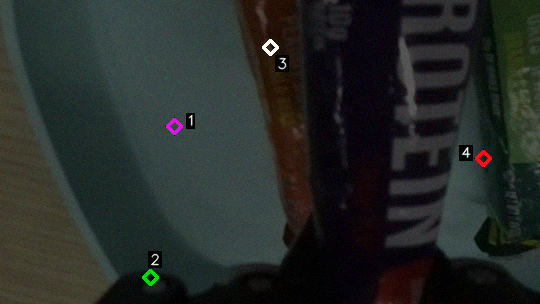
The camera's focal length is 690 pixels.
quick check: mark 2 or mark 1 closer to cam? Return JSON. {"result": "mark 2"}
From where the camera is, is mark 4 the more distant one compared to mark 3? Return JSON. {"result": true}
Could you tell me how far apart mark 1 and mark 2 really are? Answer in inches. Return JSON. {"result_in": 4.0}
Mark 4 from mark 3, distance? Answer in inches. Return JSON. {"result_in": 3.4}
